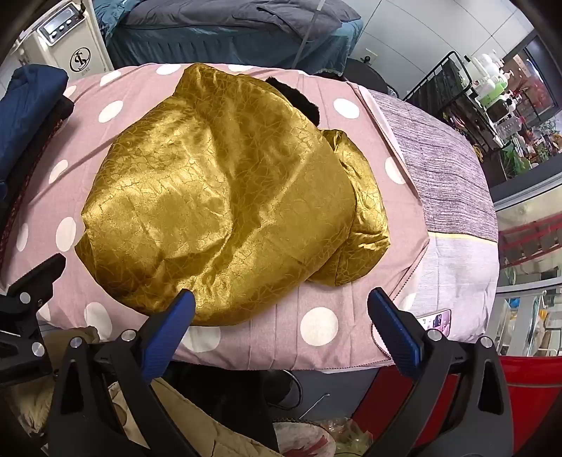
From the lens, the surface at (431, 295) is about 35.7 cm away.
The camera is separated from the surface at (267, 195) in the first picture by 20.0 cm.
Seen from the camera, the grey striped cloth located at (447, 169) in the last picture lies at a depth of 42.7 cm.
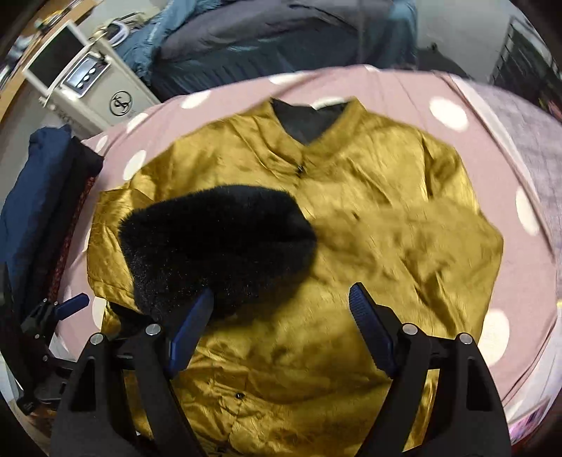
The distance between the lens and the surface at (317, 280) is 21.5 cm.
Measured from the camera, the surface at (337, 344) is 19.2 cm away.
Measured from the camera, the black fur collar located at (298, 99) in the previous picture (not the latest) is 35.1 cm away.
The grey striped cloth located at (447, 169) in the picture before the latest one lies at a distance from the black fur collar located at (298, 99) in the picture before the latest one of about 42.0 cm.
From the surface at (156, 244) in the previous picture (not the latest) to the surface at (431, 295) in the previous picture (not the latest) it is 48.0 cm.
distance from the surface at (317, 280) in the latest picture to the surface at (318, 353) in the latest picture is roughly 7.8 cm
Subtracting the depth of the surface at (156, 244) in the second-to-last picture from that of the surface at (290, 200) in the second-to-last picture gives 5.7 cm.
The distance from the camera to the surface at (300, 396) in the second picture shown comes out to 18.5 cm.
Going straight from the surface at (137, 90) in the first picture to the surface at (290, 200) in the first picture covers 51.6 cm.
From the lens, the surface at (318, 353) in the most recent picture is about 19.6 cm away.
